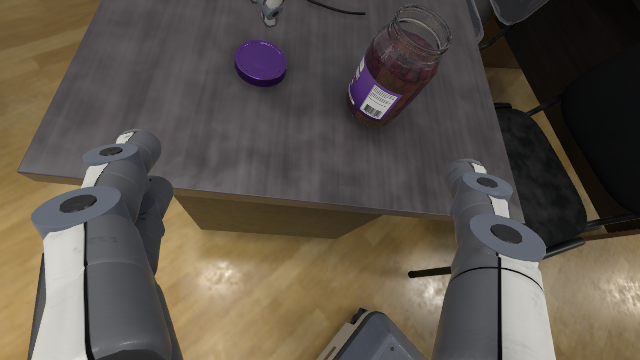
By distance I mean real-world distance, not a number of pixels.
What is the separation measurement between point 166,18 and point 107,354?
440mm

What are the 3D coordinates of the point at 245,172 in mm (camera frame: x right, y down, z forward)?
(-87, -9, 309)

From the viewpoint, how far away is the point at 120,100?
30.3 centimetres

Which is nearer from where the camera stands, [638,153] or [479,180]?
[479,180]

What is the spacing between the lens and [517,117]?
914mm

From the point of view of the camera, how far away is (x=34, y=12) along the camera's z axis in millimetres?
1110

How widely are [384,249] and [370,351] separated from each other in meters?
0.443

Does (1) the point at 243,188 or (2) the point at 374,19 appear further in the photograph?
(2) the point at 374,19

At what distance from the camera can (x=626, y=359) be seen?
122.6cm

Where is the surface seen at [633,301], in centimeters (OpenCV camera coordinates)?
(160.6, 62.2, 136.1)

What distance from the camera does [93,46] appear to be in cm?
31.8

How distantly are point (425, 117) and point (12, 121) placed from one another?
1.367 m

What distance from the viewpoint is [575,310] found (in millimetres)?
1253

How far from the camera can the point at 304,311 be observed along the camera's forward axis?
3.147 ft

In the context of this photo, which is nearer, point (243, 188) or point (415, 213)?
point (243, 188)

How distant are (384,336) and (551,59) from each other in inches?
52.66

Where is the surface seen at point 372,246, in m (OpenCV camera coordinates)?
(0.220, 0.279, 1.113)

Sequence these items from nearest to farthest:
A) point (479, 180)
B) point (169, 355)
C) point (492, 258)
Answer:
point (169, 355)
point (492, 258)
point (479, 180)

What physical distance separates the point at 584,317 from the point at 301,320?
1.354 metres

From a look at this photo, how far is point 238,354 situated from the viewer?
865mm

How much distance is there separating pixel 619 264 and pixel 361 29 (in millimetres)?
1957

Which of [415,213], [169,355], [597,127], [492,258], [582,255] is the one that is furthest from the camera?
[582,255]

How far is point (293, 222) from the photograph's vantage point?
82.3 cm
